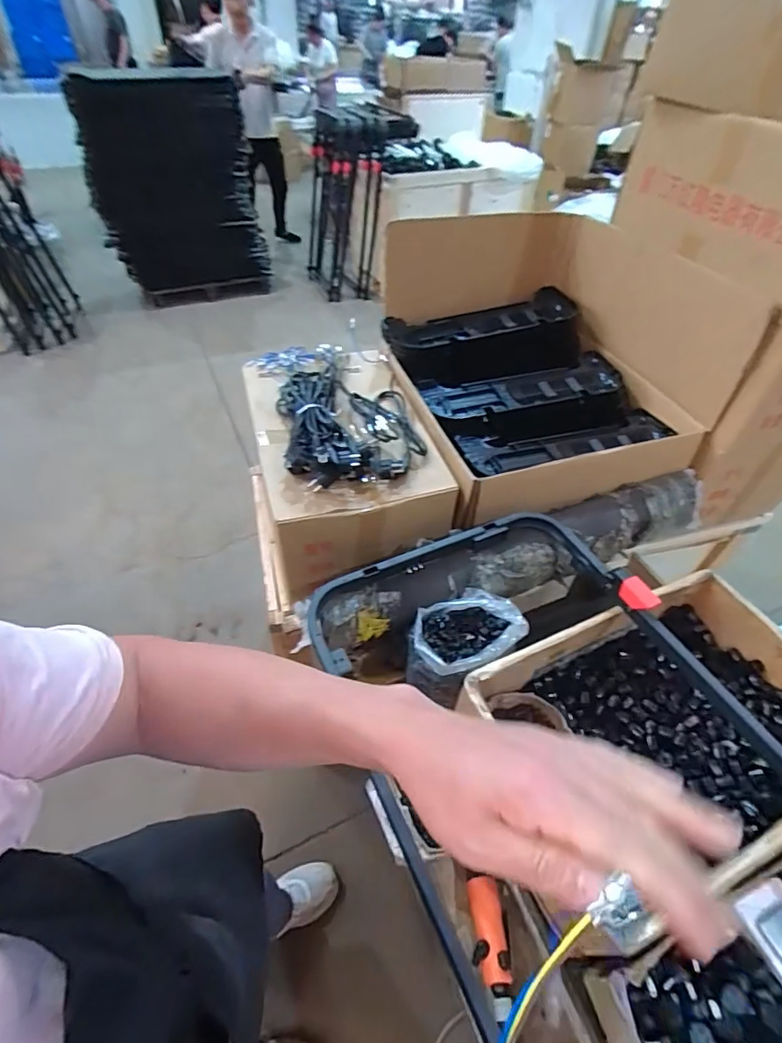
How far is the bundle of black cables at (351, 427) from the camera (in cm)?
100.4
